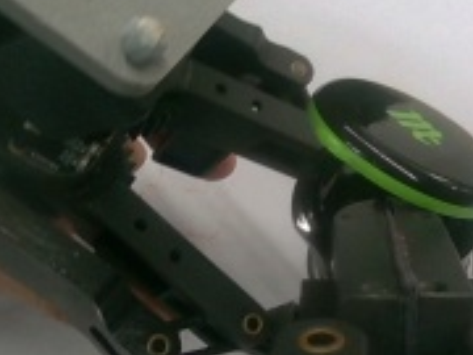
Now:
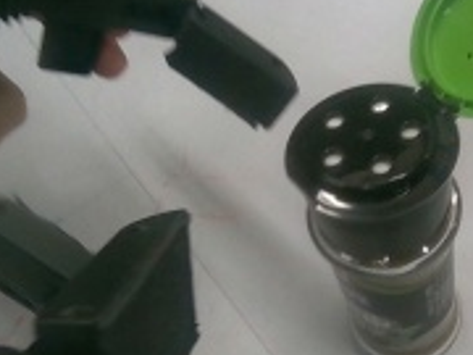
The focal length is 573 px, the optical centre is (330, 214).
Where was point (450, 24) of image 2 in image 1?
moved
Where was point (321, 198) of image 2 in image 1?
moved
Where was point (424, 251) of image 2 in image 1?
hidden
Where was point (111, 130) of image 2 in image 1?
hidden
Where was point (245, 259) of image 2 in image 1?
hidden
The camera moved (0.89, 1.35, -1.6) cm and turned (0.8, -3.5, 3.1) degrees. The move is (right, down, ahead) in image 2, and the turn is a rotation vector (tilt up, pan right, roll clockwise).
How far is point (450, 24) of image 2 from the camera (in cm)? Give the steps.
In image 1: it moved, so can't triangulate
Depth ≈ 14.4 cm
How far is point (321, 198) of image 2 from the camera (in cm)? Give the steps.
In image 1: it moved, so can't triangulate
Depth ≈ 13.0 cm
